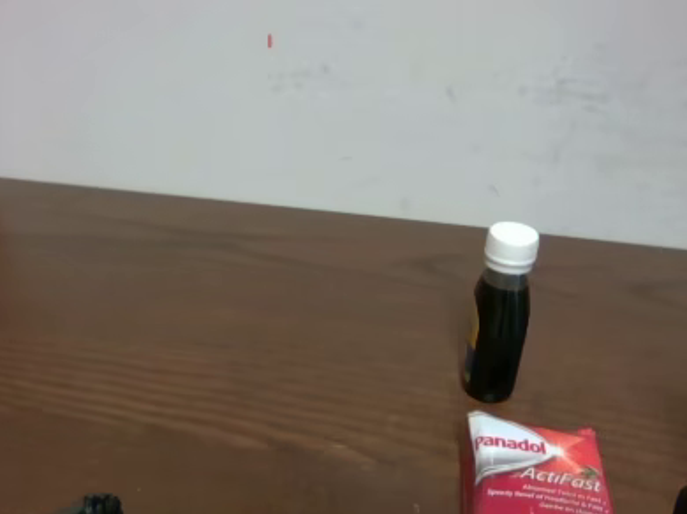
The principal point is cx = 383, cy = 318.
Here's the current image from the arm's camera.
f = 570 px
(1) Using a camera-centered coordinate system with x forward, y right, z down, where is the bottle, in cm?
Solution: (33.8, 6.7, 0.1)
